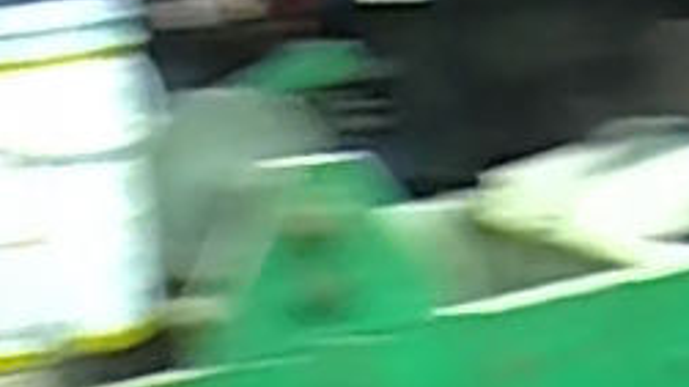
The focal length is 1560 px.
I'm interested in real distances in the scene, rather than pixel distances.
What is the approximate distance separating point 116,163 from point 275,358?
16.1 cm

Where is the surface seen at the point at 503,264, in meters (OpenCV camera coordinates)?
(0.129, 0.058, 1.271)

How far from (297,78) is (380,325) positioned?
39.2 centimetres

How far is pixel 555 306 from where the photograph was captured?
2.964 feet

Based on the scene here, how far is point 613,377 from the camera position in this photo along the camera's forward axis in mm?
925

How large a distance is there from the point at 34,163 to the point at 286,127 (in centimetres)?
19.3

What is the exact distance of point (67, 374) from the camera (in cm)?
84.3

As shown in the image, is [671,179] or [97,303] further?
[671,179]

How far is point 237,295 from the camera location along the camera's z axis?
2.882 feet

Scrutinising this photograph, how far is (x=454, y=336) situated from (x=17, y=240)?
0.258 metres

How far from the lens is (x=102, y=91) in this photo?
930 mm

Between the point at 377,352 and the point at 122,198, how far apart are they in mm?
187

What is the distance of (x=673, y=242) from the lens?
1.045 metres

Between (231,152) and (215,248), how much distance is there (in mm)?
147

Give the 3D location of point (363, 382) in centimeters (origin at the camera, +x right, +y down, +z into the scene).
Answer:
(1.1, 11.0, 90.4)

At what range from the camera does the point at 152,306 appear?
96.0 centimetres

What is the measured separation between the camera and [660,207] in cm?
107.9

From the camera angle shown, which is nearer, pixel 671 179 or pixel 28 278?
pixel 28 278

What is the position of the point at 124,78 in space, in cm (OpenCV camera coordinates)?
(-13.3, -7.0, 94.1)

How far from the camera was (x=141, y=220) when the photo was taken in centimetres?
96.8
